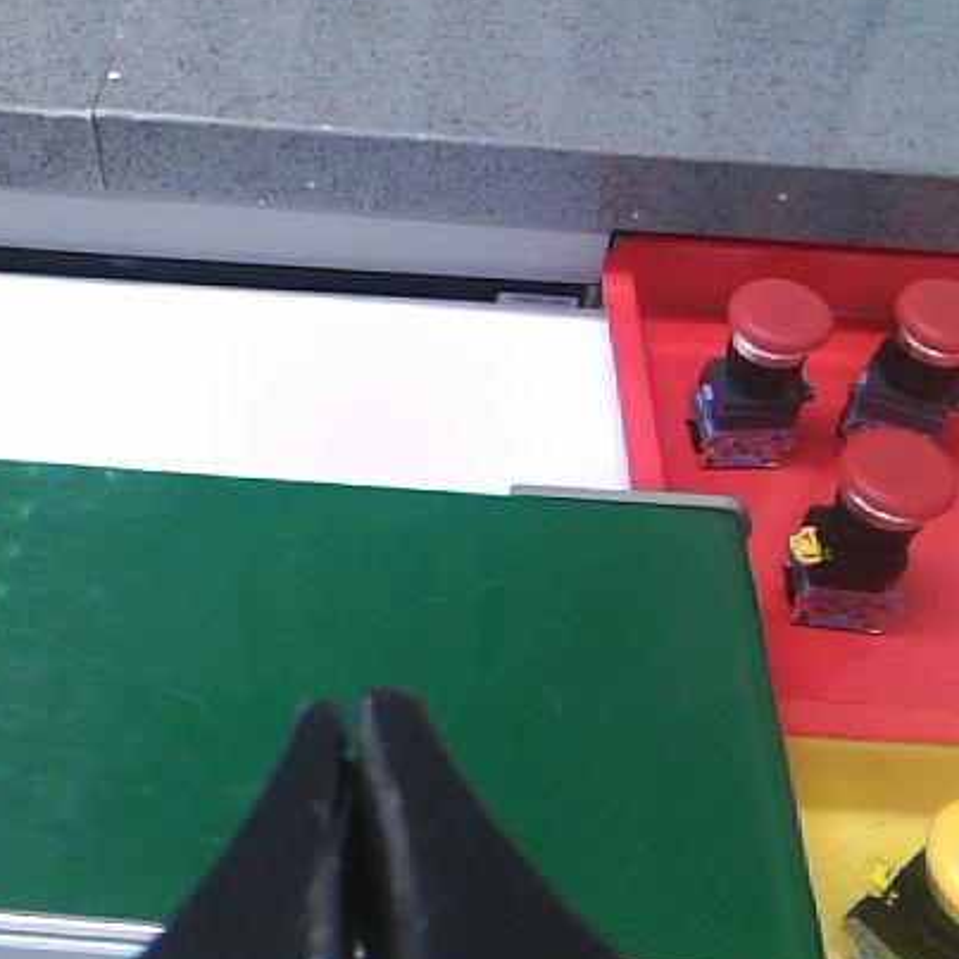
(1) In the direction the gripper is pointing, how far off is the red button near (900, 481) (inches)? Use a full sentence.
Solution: To be level with the red button near (900, 481), the gripper must still advance 10.4 in.
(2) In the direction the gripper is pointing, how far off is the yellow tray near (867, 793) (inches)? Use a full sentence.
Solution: To be level with the yellow tray near (867, 793), the gripper must still advance 8.9 in.
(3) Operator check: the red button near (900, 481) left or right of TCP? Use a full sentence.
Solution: Relative to the end effector, the red button near (900, 481) falls on the right.
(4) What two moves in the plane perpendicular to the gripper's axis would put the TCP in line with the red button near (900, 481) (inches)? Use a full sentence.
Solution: The alignment correction needed for the red button near (900, 481) in the gripper's own frame is 7.0 in right and 2.7 in down.
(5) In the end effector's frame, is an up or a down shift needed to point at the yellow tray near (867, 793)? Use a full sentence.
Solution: In the gripper frame, the vertical direction toward the yellow tray near (867, 793) is down.
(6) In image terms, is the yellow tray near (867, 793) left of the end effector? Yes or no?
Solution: no
